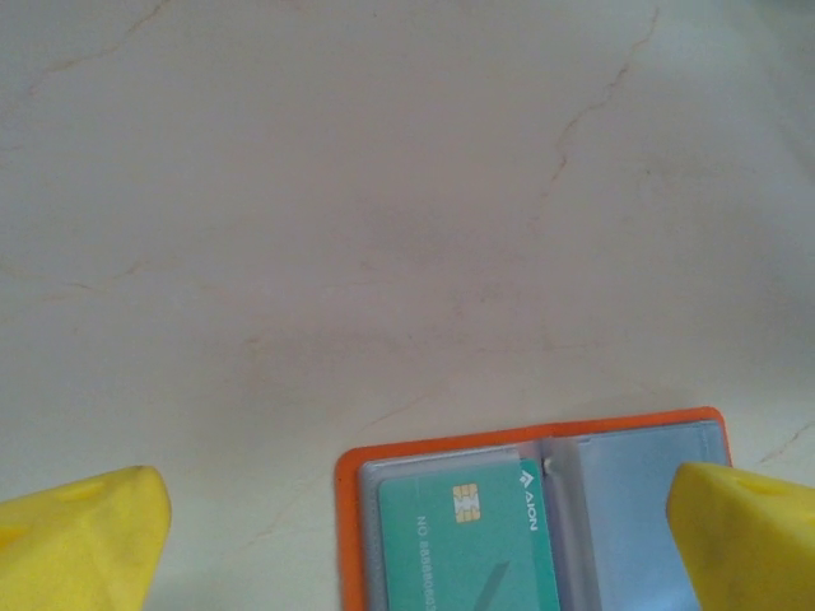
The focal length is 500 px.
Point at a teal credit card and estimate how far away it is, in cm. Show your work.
Position in the image: (465, 533)
Edge pixels: (384, 555), (548, 533)
Apparent size = sqrt((548 - 384)^2 + (555 - 533)^2) = 165 px
True size: about 5.3 cm
Distance = focal length * true size / apparent size = 500 * 5.3 / 165 = 16.1 cm
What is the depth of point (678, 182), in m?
0.225
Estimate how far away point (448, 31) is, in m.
0.206
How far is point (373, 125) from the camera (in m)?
0.187
